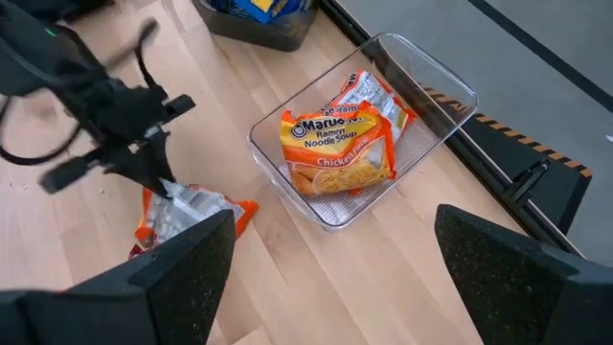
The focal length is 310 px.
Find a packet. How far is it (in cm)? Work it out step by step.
Pixel: (339, 145)
Opposite edges: (285, 155), (392, 142)
Size in pixels = √((392 − 285)² + (155 − 142)²) = 108 px
Physical size ≈ 13.1 cm
Distance = focal length × physical size / size in pixels = 310 × 13.1 / 108 = 37.6 cm
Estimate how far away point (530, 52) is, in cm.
153.8
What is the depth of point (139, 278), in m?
0.062
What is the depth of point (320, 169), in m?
0.377
